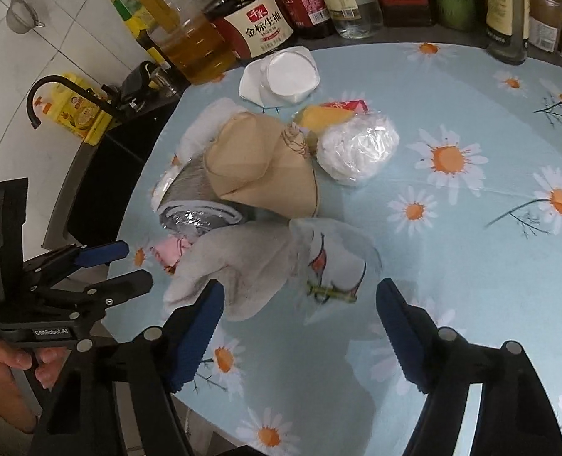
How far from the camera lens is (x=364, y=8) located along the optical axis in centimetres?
19.9

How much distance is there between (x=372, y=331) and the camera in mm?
149

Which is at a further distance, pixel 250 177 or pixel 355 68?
pixel 355 68

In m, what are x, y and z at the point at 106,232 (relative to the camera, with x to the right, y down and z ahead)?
(-0.523, 0.017, 0.632)

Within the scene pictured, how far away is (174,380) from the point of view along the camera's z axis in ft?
0.210

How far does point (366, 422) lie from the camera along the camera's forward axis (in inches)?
5.00

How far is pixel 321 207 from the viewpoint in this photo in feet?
0.640

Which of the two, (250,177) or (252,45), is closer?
(250,177)

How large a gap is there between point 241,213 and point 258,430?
17.4 centimetres

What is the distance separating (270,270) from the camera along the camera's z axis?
0.166 m

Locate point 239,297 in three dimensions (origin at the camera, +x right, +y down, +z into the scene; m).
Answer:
(-0.028, 0.046, 0.162)

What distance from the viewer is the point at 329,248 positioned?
120 millimetres

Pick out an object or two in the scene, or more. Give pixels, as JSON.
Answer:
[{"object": "clear bag", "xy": [333, 266]}]

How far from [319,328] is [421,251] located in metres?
0.087

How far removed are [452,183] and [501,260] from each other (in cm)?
6.6

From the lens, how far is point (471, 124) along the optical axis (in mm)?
155

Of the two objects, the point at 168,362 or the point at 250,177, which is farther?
the point at 250,177

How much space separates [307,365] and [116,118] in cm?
73.9
